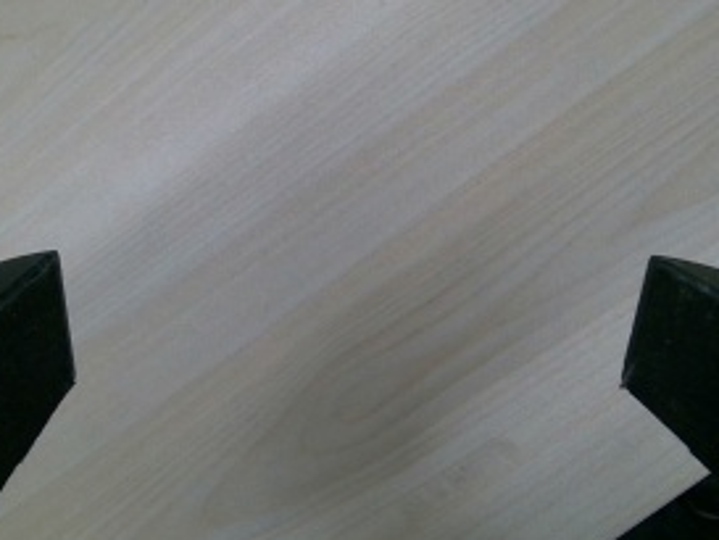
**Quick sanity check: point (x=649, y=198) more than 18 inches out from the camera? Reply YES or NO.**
NO.

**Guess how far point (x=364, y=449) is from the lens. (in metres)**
0.177 metres.

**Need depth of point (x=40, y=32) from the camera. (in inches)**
7.6 inches.

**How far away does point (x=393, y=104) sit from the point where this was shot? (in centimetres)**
18.9 centimetres.

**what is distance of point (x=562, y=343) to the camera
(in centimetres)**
18.0 centimetres.

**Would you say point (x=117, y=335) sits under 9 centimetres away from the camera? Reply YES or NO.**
NO.

